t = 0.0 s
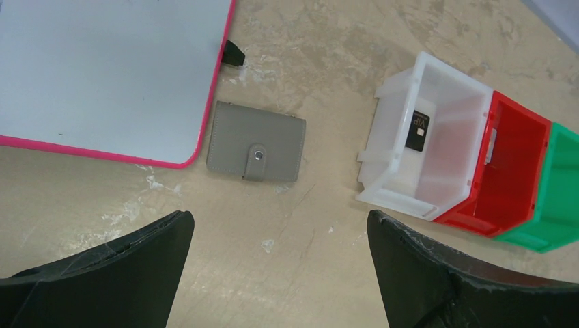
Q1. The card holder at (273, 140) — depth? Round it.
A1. Approximately 33 centimeters

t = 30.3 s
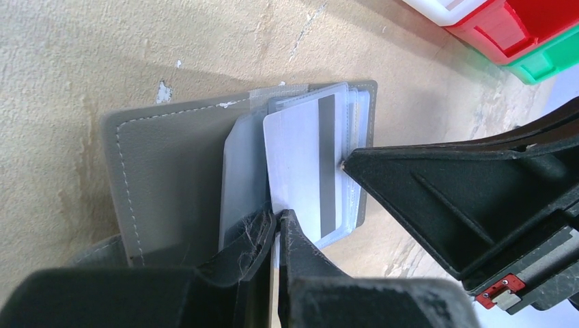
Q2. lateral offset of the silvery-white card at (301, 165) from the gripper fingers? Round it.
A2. Right 1 centimeter

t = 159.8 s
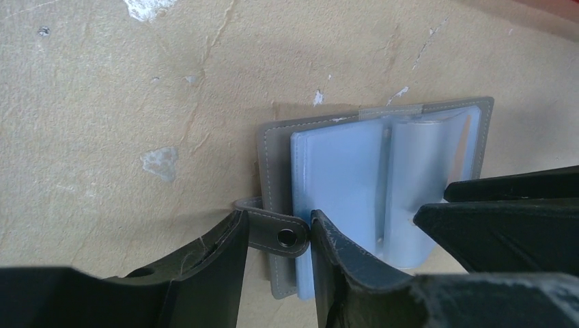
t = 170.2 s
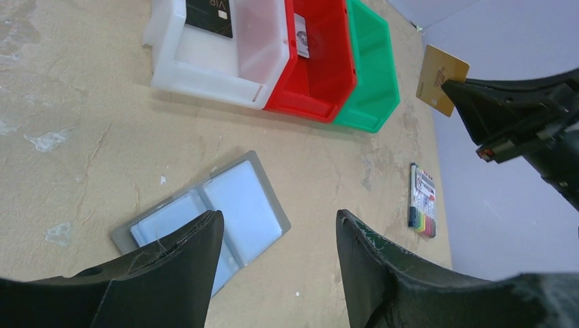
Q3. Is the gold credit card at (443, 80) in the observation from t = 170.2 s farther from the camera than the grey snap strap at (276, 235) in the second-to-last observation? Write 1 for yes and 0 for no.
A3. 1

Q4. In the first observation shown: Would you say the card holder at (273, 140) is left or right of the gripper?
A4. Left

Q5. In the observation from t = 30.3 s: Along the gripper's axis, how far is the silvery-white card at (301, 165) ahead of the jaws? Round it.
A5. Approximately 2 centimeters

